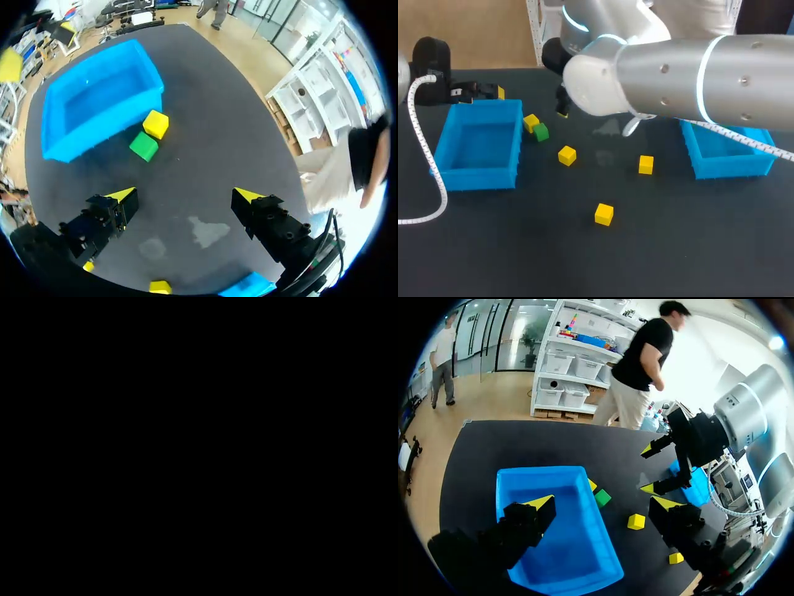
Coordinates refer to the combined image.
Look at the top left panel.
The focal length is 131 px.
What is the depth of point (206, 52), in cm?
28.3
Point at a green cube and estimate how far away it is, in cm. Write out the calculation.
Position in the image: (143, 147)
Edges: (138, 155), (151, 137)
Size in the image = √((151 - 138)² + (155 - 137)²) = 22 px
Actual size ≈ 3.1 cm
Depth = focal length · actual size / size in the image = 131 · 3.1 / 22 = 18.5 cm
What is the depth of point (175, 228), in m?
0.17
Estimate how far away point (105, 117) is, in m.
0.14
